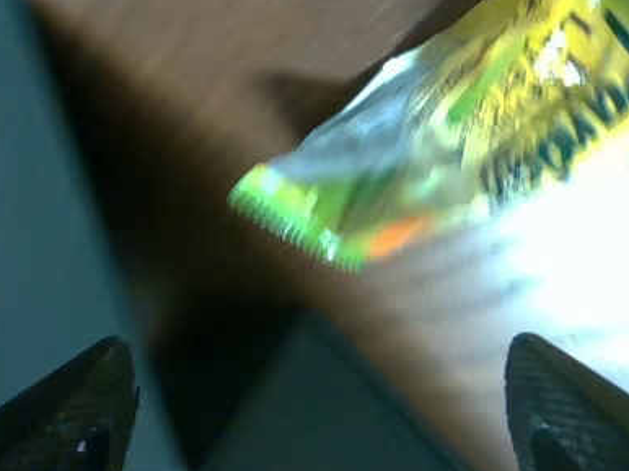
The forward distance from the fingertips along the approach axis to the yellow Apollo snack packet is 1.9 cm.
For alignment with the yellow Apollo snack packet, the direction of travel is right.
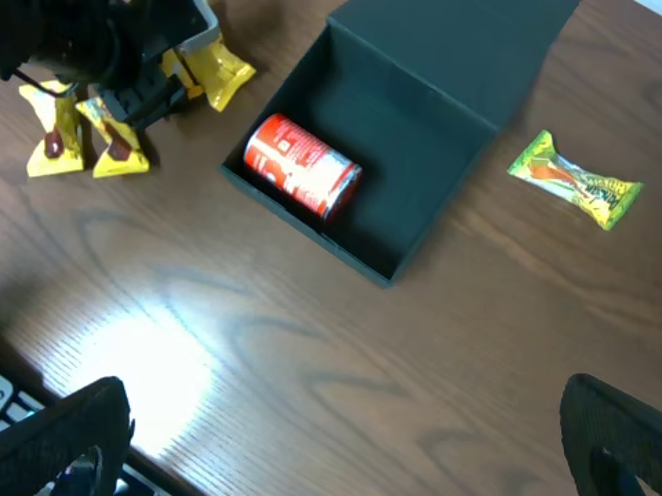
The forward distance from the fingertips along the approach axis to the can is 34.4 cm.
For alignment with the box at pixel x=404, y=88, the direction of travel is right.
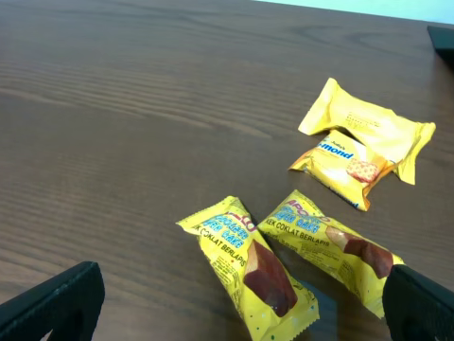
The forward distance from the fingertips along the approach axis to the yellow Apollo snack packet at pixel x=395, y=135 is 19.4 cm.
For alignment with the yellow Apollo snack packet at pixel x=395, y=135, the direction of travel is right.
